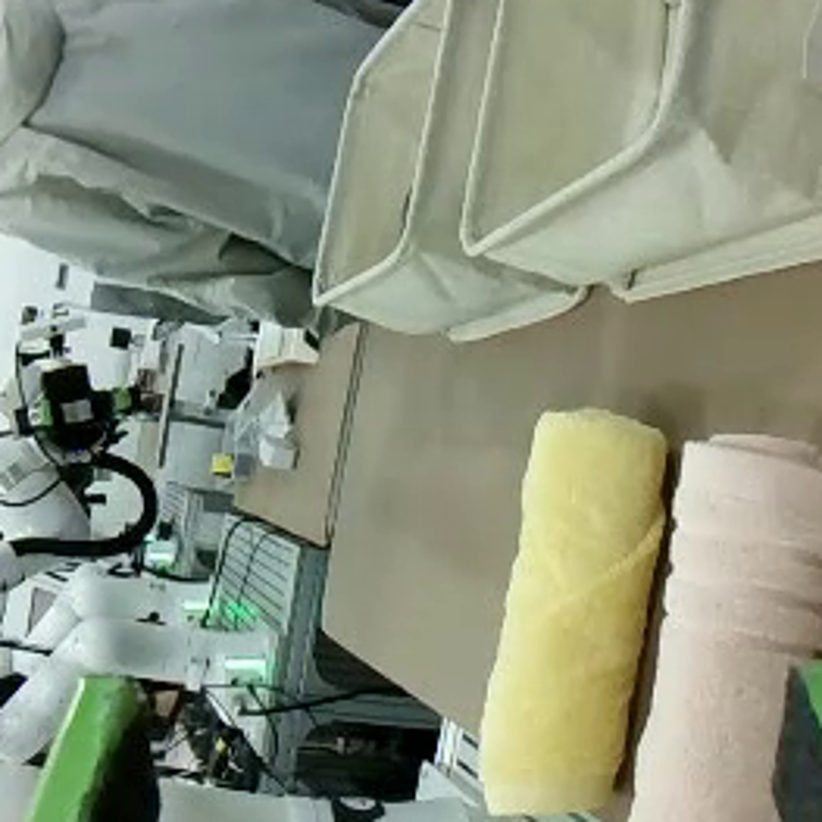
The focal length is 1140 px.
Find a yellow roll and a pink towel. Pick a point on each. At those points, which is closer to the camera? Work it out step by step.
Yellow roll: at (592, 501), depth ≈ 59.9 cm
Pink towel: at (767, 517), depth ≈ 44.7 cm
Depths: 44.7 < 59.9
Closer to the camera: pink towel
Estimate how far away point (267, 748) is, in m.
2.110
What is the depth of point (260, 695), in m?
2.150
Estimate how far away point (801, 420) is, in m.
0.533
